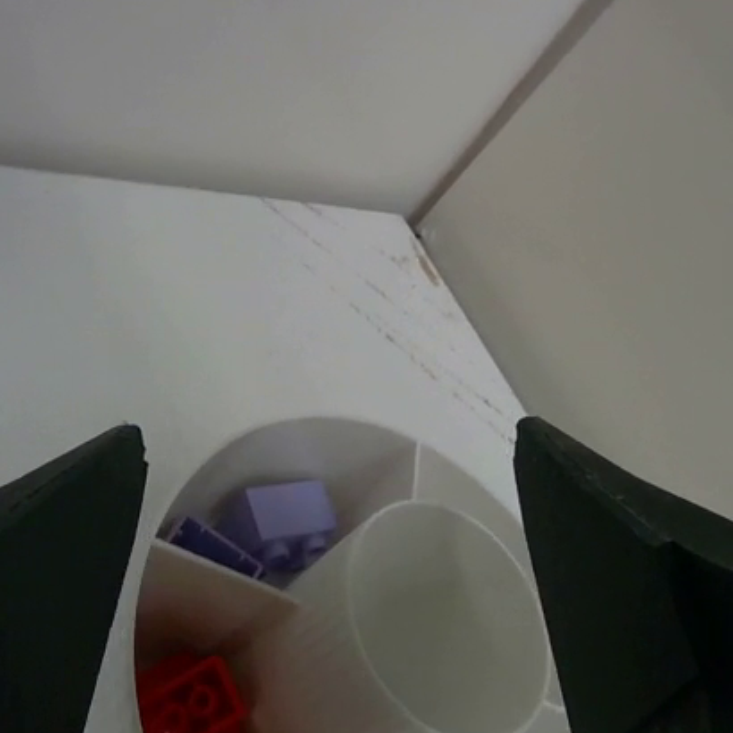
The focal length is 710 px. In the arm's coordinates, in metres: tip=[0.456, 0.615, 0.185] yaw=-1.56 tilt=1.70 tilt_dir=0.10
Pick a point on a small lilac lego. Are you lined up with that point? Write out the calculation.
Small lilac lego: at (281, 521)
Where the gripper would land, going straight down: (225, 555)
Offset right in the picture ≈ 0.025 m
Offset up in the picture ≈ 0.035 m
Picture right, in the arm's axes = (cos(yaw), sin(yaw)) = (cos(-1.56), sin(-1.56)) = (0.011, -1.000)
Picture up, in the arm's axes = (-sin(yaw), cos(yaw)) = (1.000, 0.011)
Move = offset right × picture right + offset up × picture up = 0.025 × (0.011, -1.000) + 0.035 × (1.000, 0.011) = (0.035, -0.025) m
New position = tip + move = (0.456, 0.615) + (0.035, -0.025) = (0.491, 0.590) m
Distance to move = √(0.035² + (-0.025)²) = 0.043 m
Lined up (within 0.02 m)? 0.043 ≥ 0.02, so no
